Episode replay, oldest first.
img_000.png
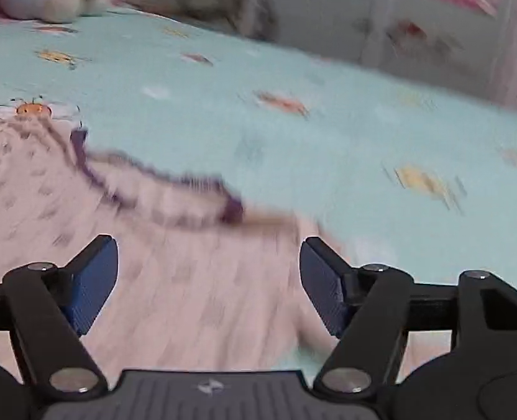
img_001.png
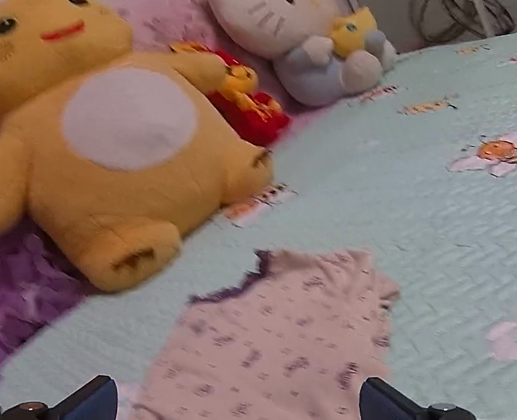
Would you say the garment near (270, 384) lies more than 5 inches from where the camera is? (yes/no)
Yes
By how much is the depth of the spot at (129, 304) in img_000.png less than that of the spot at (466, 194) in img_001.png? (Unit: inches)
4 inches
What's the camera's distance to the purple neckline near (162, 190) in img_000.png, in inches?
Around 19 inches
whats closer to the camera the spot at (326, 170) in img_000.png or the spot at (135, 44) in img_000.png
The spot at (326, 170) in img_000.png
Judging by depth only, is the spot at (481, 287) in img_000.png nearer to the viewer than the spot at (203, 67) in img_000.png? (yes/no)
Yes
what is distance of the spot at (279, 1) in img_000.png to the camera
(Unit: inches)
Around 88 inches
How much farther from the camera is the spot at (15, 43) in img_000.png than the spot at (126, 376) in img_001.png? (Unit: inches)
19 inches
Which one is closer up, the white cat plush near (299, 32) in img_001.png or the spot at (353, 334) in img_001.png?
The spot at (353, 334) in img_001.png
